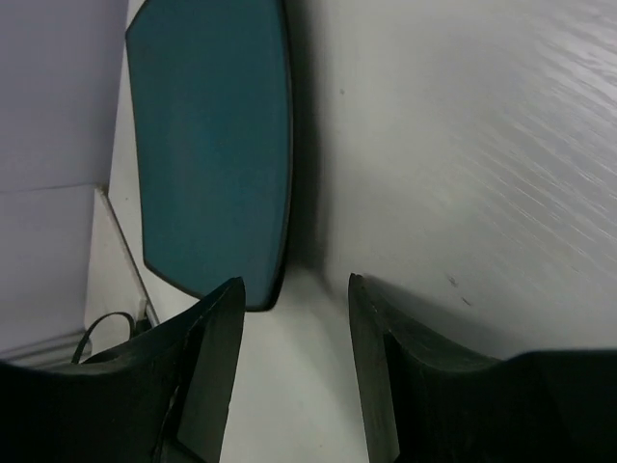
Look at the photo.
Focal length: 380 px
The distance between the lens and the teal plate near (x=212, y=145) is 20.0 cm.
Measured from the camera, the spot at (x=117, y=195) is 39.4 cm away.
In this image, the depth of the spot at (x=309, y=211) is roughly 16.5 cm.
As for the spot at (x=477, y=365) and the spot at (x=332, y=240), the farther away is the spot at (x=332, y=240).
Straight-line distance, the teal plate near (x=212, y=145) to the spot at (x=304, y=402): 13.8 cm.
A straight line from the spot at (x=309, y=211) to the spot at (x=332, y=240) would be 1.8 cm long.
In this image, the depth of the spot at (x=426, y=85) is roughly 11.7 cm.
